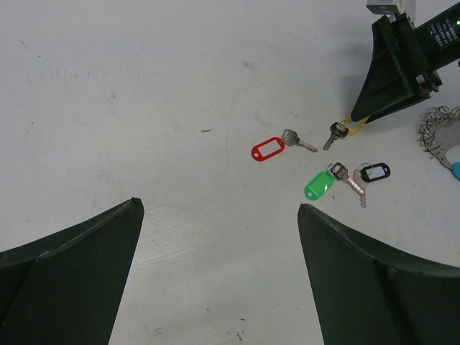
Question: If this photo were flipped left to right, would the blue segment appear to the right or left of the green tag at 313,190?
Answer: left

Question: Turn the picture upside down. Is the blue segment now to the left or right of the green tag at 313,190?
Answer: left

